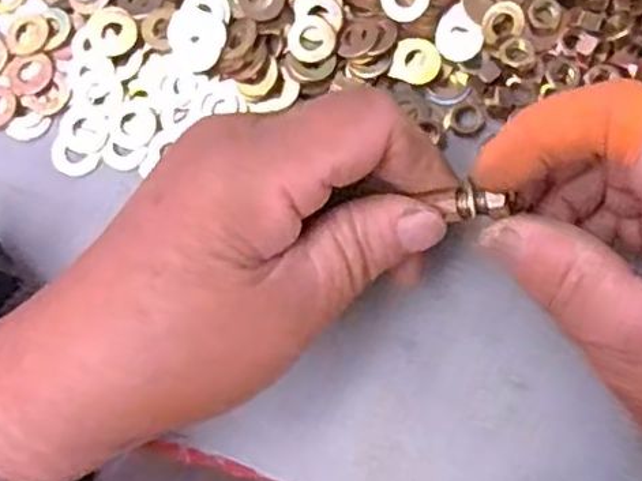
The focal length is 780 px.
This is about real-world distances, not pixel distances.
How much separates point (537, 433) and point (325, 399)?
68 millimetres

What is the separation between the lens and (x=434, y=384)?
0.843 feet

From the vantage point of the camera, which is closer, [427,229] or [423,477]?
[427,229]

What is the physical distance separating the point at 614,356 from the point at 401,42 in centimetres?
12.9

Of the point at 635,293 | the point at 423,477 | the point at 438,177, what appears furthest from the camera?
the point at 423,477

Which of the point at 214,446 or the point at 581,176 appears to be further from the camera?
the point at 214,446

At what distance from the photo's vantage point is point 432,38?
10.59 inches

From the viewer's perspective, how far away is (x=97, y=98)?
0.279m

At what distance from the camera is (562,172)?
0.226 meters

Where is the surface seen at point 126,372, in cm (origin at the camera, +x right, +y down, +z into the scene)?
(-4.5, 3.0, 19.5)

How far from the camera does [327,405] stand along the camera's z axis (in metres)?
0.257

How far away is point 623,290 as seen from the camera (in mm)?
195

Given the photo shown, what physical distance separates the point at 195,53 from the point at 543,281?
14.5cm

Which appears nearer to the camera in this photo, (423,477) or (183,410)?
(183,410)

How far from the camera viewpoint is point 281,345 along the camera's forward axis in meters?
0.210

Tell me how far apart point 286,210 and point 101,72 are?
0.115 m

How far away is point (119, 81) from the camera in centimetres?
28.0

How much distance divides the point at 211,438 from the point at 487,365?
91 mm

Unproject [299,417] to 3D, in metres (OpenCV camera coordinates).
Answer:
(-0.006, 0.055, 0.258)

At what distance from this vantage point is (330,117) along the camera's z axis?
0.671ft

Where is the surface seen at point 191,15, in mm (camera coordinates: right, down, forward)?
(-45, -80, 275)

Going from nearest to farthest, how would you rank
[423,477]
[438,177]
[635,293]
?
[635,293] → [438,177] → [423,477]

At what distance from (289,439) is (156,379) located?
7.4 centimetres
